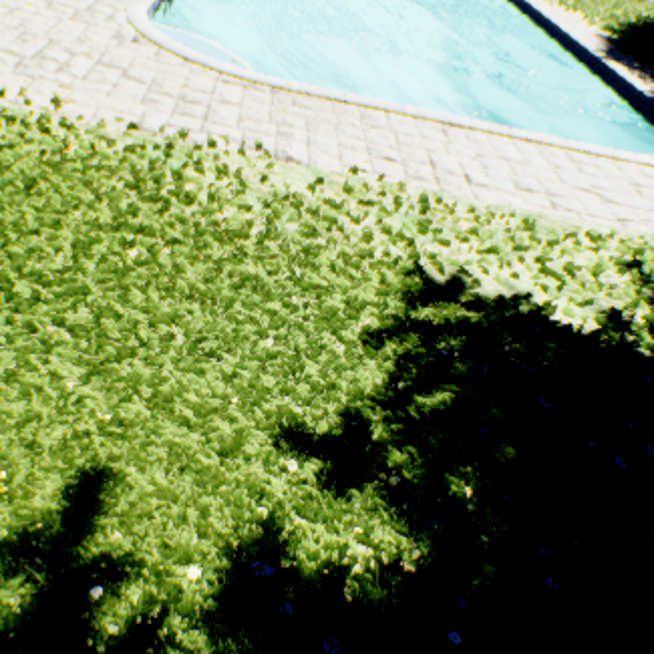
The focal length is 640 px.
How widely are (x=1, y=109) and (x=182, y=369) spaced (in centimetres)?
425

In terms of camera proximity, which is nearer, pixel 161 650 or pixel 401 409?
pixel 161 650

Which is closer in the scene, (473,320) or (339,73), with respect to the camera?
(473,320)

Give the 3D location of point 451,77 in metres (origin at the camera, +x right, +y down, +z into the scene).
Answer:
(4.12, -8.34, 22.08)

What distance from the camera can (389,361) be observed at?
4615mm

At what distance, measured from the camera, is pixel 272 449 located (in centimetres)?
366

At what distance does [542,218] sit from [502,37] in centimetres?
1726

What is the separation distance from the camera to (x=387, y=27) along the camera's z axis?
89.4 ft

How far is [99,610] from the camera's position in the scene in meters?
2.70

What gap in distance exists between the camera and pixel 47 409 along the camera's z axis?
3498mm

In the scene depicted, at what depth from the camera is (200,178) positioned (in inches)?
245

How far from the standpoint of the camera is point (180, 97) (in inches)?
307

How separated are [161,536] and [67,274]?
88.5 inches

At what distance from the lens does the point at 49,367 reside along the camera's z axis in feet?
12.4

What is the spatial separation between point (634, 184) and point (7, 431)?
8.57m

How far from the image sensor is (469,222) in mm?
6857

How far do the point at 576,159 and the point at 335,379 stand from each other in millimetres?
6627

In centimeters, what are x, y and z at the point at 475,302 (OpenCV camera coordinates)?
(124, -19, 550)

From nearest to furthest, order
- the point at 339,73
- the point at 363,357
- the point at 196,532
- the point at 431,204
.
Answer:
the point at 196,532
the point at 363,357
the point at 431,204
the point at 339,73

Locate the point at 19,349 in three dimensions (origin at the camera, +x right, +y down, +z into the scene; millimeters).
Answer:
(-1886, 139, 3831)

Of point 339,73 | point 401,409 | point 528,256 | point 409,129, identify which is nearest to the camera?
point 401,409

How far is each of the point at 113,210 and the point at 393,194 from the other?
3009mm

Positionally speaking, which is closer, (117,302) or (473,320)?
(117,302)
